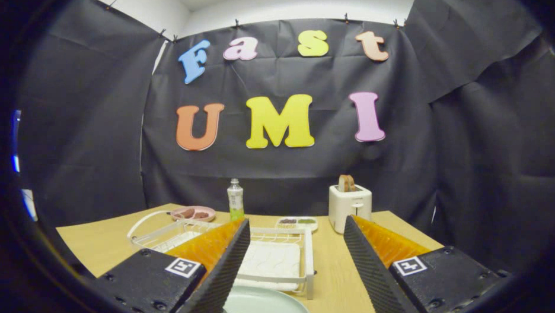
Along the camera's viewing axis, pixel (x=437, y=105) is 0.711 metres out.
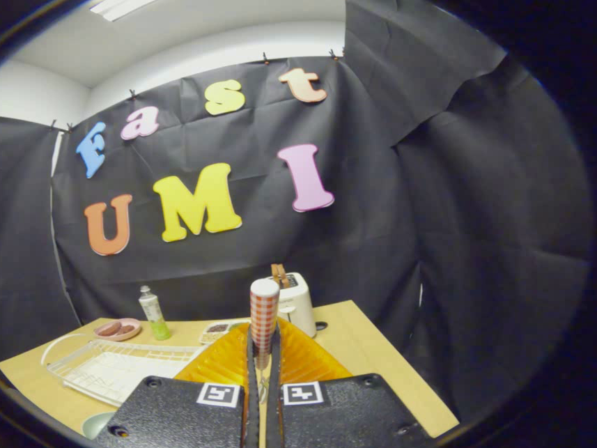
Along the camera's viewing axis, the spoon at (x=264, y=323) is 0.100 metres out.
